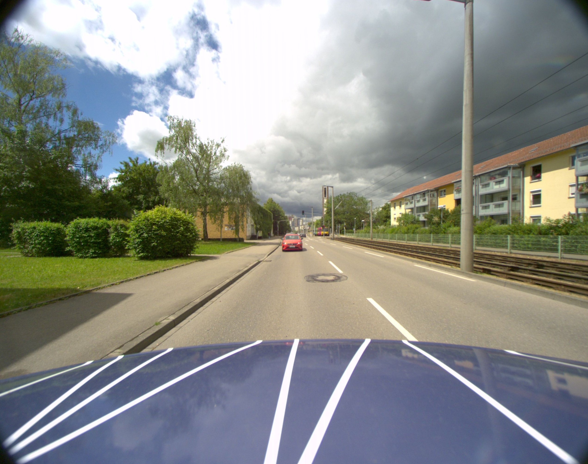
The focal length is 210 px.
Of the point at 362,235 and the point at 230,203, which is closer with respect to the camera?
the point at 230,203

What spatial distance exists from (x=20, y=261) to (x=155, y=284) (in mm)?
9807

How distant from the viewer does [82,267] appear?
8844mm

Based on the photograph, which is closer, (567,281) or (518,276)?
(567,281)

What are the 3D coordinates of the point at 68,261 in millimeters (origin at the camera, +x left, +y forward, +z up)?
(11020, 10436, -1452)

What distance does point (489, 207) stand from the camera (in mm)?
24459

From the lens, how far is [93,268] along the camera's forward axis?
335 inches

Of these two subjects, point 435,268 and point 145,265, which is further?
point 145,265

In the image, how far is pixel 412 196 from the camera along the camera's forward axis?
4187 centimetres

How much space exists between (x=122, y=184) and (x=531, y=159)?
4648 centimetres

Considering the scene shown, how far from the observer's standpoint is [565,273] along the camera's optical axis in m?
7.67

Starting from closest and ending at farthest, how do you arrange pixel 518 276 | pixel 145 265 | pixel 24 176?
1. pixel 518 276
2. pixel 145 265
3. pixel 24 176

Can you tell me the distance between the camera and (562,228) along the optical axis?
39.2 feet

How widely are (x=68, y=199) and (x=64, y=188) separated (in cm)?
188

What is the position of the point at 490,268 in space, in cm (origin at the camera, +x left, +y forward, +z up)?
(-850, 898, -158)

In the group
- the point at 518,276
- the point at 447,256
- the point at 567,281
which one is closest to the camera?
the point at 567,281

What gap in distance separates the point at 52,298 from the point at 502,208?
34.0 meters

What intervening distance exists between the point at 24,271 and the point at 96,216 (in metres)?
17.9

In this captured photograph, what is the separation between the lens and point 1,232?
16.7 m

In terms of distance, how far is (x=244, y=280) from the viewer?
769 centimetres

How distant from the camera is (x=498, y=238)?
15765 millimetres

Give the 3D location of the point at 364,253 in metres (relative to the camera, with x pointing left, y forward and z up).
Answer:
(-4.89, 14.58, -1.49)

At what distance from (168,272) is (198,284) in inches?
92.8
